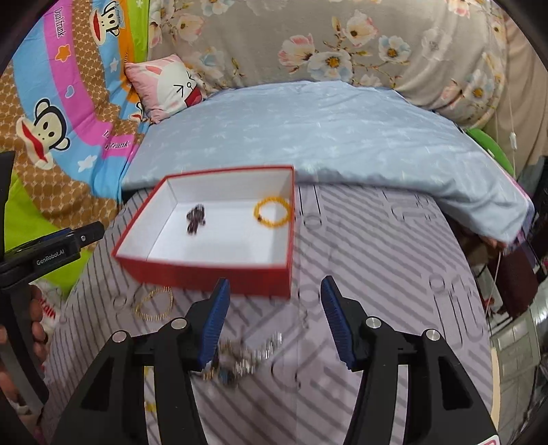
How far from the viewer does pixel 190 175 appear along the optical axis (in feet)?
1.099

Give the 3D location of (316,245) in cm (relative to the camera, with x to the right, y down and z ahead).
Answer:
(5.6, 2.0, 28.2)

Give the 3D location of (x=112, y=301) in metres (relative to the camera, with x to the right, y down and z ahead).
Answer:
(-0.244, 0.106, 0.235)

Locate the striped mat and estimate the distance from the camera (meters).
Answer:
(377, 257), 0.258 meters

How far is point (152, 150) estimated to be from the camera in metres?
0.502

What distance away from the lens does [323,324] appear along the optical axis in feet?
0.684

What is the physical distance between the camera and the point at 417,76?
650 millimetres

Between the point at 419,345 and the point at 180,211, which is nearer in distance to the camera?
the point at 419,345

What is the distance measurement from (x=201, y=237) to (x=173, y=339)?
10.23 inches

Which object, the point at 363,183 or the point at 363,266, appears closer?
the point at 363,266

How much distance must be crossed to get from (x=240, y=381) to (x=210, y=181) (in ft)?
0.976

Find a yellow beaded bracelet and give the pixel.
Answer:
[272, 211]

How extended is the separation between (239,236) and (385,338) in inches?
10.30

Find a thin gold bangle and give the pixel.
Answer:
(153, 304)

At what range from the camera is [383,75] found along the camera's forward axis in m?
0.746

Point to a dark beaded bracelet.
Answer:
(196, 219)

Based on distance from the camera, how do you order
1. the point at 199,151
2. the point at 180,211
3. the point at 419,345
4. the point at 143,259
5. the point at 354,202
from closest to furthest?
the point at 419,345, the point at 143,259, the point at 354,202, the point at 180,211, the point at 199,151

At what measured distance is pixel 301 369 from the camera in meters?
0.177

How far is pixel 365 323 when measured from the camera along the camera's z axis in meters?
0.073

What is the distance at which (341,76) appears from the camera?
32.26 inches

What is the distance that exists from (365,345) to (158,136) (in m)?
0.766
